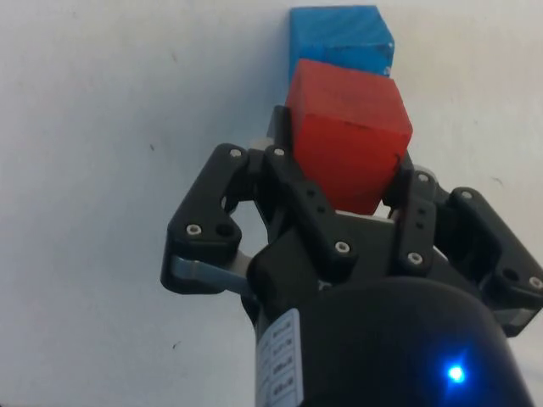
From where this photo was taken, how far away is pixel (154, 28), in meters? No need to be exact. 0.30 meters
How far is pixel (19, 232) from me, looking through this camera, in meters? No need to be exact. 0.41 meters
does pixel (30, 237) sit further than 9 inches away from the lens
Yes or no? yes
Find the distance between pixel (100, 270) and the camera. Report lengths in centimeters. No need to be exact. 44 centimeters
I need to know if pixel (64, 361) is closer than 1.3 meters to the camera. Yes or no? yes
